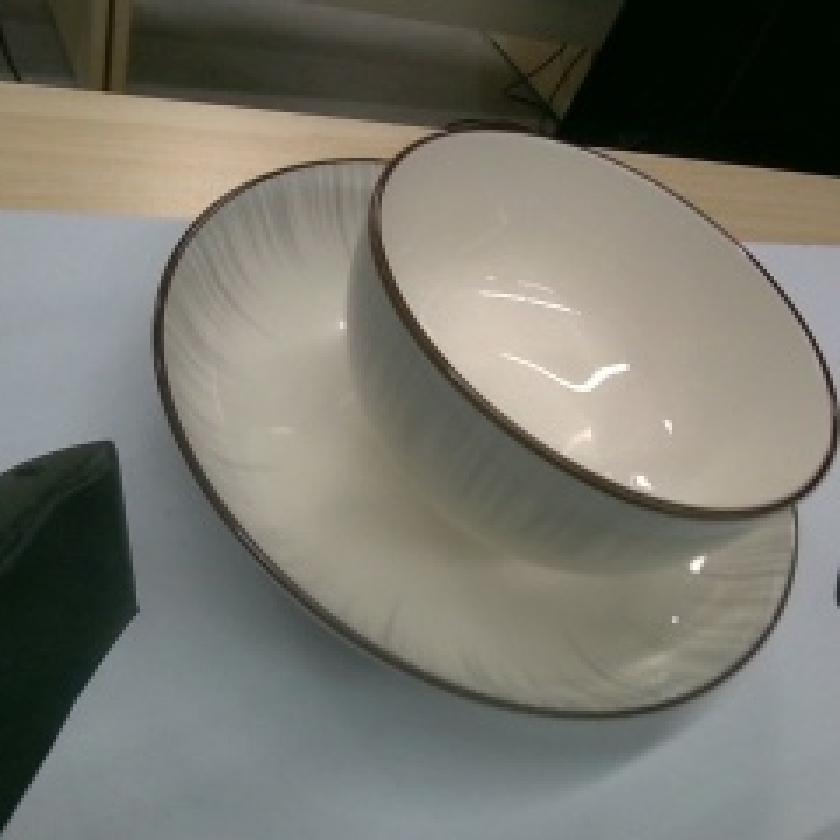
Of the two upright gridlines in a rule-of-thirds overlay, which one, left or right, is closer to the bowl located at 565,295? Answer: Right
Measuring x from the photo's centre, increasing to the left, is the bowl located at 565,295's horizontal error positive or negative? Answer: Negative
